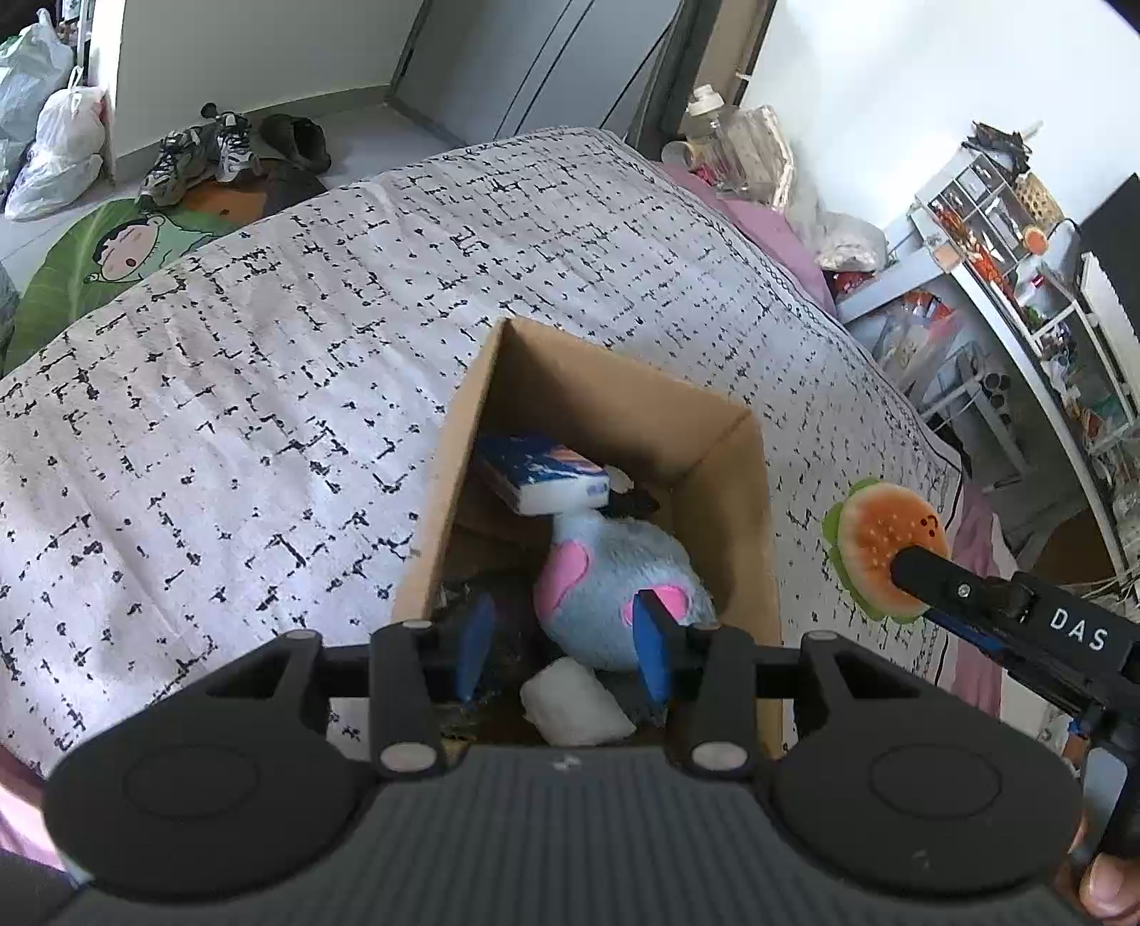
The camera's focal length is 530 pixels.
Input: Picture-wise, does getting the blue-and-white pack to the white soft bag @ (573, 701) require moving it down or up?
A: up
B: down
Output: B: down
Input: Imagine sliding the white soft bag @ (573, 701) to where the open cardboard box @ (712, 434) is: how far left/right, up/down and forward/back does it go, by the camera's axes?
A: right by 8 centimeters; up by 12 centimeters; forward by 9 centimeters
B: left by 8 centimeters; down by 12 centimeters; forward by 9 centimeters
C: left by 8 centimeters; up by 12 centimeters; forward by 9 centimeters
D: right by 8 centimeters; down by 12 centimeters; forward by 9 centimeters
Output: A: right by 8 centimeters; up by 12 centimeters; forward by 9 centimeters
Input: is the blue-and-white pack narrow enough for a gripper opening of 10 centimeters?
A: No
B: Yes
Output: B: Yes
